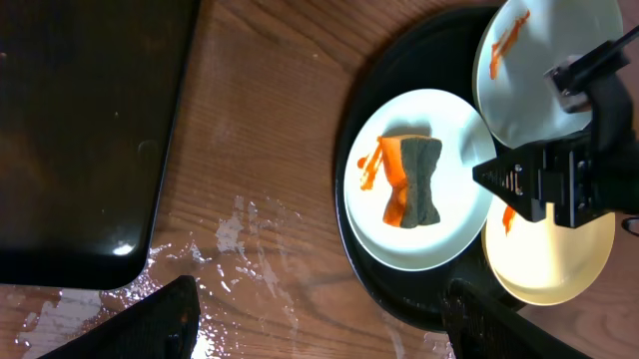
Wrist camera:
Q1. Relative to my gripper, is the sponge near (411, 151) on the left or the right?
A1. right

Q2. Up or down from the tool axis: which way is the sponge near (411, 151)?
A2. down

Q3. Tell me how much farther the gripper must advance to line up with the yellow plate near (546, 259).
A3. 25.3 centimetres

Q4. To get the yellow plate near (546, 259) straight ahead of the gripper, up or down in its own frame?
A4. down

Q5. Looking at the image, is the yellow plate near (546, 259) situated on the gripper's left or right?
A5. right

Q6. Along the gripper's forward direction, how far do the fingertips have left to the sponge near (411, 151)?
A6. 21.3 centimetres

